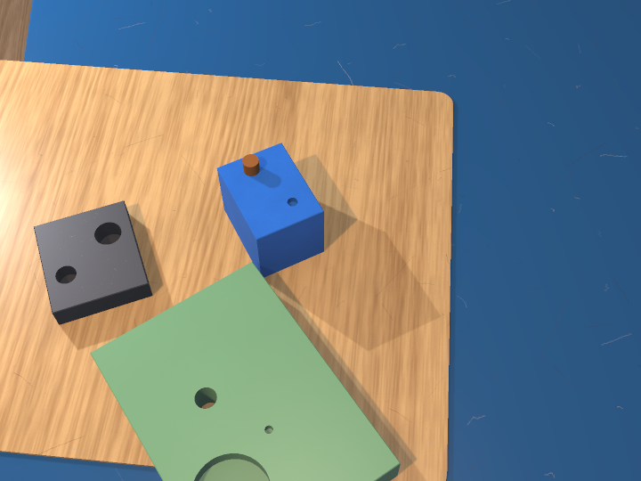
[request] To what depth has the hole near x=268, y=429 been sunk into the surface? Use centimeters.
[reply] Approximately 0.5 cm
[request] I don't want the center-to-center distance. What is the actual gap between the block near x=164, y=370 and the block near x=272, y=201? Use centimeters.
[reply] Approximately 0.4 cm
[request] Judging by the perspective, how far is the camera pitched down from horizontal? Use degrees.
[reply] Approximately 57°
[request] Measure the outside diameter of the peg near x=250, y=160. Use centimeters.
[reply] Approximately 1.1 cm
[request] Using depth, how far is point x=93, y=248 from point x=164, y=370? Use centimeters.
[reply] Approximately 10.9 cm
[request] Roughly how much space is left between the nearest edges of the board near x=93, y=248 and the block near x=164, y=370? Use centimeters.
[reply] Approximately 2.8 cm
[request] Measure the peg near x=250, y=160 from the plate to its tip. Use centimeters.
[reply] Approximately 1.0 cm
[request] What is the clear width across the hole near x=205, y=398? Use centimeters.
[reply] Approximately 1.3 cm
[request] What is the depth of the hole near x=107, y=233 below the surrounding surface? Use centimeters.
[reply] Approximately 1.5 cm
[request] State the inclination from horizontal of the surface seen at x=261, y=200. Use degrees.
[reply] Approximately 0°
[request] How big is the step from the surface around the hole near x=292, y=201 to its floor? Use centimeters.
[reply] Approximately 0.4 cm
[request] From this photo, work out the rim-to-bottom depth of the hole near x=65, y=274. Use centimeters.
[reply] Approximately 1.1 cm
